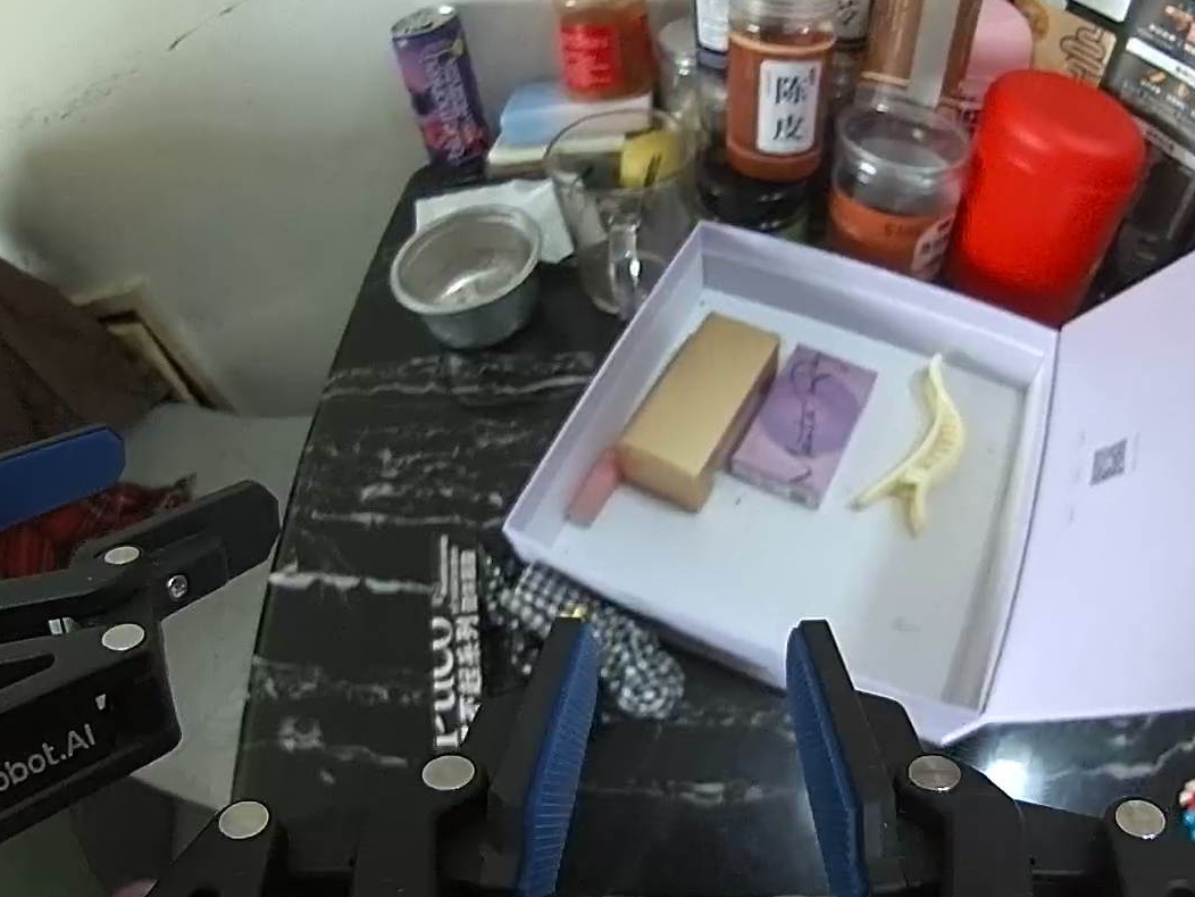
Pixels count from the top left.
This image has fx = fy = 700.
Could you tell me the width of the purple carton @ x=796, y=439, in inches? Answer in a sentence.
The width of the purple carton @ x=796, y=439 is 2.0 in.
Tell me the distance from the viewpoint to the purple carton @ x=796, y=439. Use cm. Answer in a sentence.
In camera coordinates, the purple carton @ x=796, y=439 has a depth of 36.4 cm.
